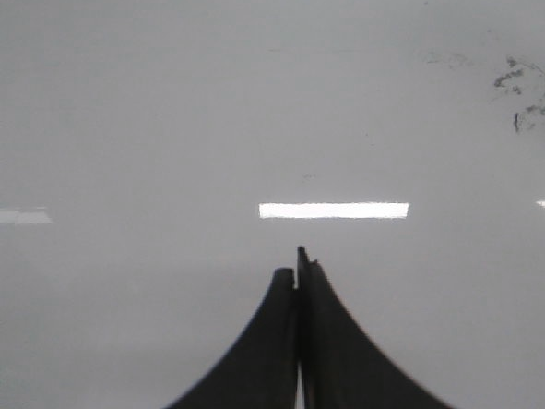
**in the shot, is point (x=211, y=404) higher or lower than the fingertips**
lower

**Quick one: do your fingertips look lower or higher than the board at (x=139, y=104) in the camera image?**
lower

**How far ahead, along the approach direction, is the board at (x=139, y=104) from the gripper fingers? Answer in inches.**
about 9.7 inches

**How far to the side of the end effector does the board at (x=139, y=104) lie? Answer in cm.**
left: 12.1 centimeters

